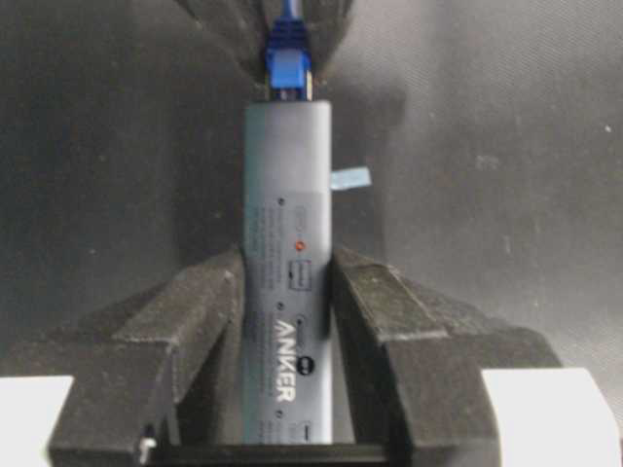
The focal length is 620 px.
Checking: how far is the hub at (287,225) from my camera right now?
(1) 156 millimetres
(2) 85 millimetres
(3) 46 millimetres
1

Using depth, how far is point (520,102) from the hub at (287,225)?
(1) 132 millimetres
(2) 248 millimetres
1

Does the gap between the lens and point (415,240) exceed 110 millimetres?
(1) No
(2) Yes
2

Could you estimate how far point (520,102) is from the camera?
(1) 147 millimetres
(2) 241 millimetres
2

How far does the camera sit from point (426,206)?
(1) 237 millimetres
(2) 140 millimetres
1

Pick the nearer of point (429,61) and point (265,194).
(1) point (429,61)
(2) point (265,194)
2

